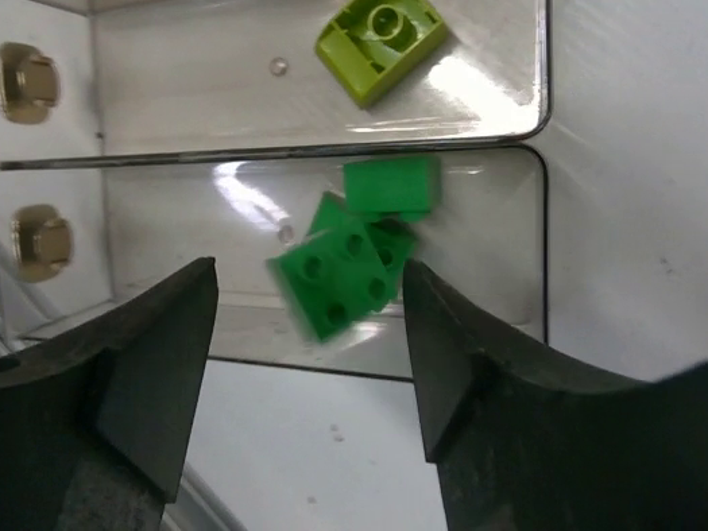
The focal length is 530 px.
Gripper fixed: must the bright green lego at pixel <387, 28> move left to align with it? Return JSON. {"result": true}
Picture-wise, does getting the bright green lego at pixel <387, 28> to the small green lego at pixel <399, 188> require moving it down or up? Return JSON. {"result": "down"}
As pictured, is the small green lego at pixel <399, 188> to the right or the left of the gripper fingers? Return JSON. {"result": "right"}
